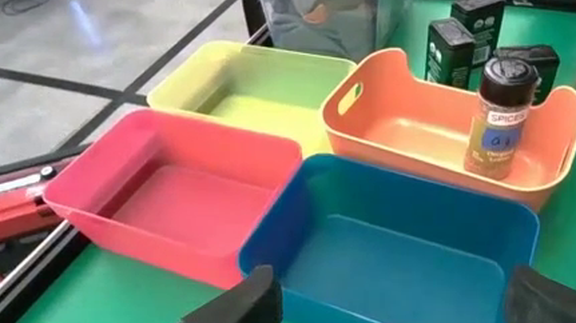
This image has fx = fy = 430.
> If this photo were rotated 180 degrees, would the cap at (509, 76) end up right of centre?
no
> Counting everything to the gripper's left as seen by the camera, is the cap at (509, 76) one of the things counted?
no
